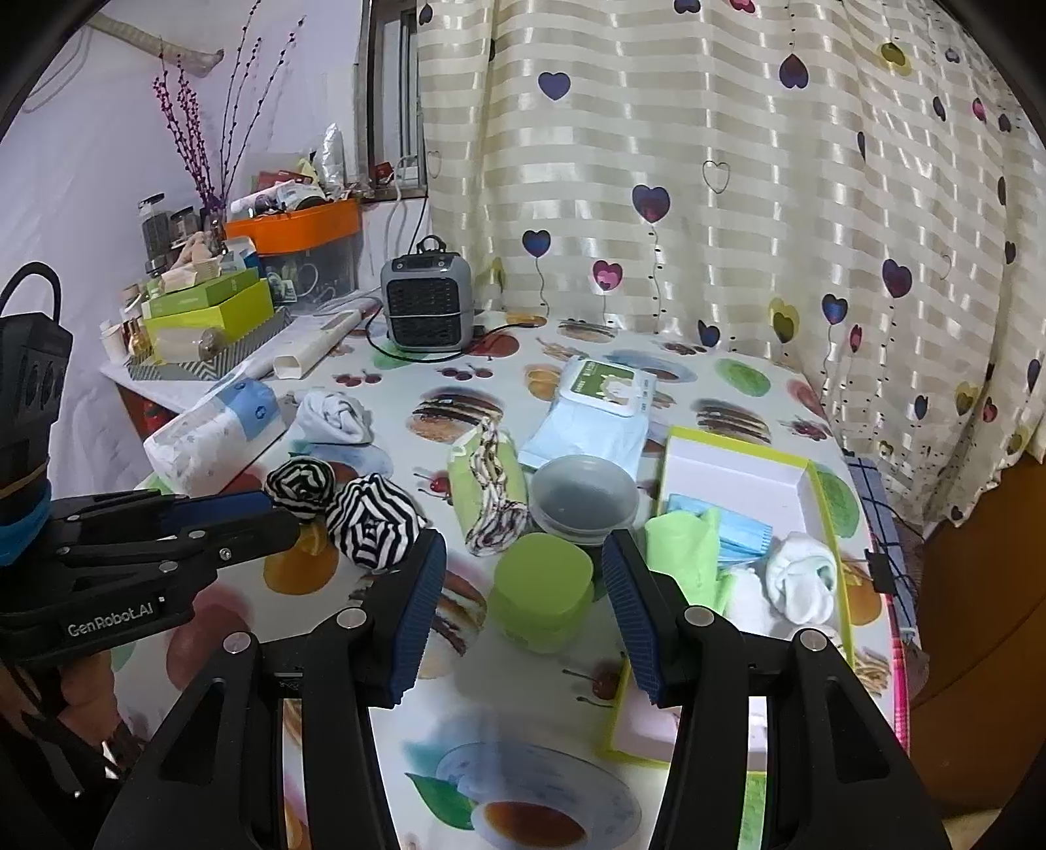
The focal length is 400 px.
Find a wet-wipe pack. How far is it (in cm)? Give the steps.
Pixel: (601, 408)
Opposite edges: (550, 411), (646, 431)
Apparent size = √((646 - 550)² + (431 - 411)²) = 98 px
Physical size ≈ 7.8 cm
Depth = focal length × physical size / apparent size = 400 × 7.8 / 98 = 31.8 cm
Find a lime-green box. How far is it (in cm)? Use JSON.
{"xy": [208, 293], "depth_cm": 48.6}
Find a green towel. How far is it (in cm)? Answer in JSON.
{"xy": [680, 541], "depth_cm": 22.5}
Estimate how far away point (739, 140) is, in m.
0.40
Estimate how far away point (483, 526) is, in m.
0.26
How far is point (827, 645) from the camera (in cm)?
5.7
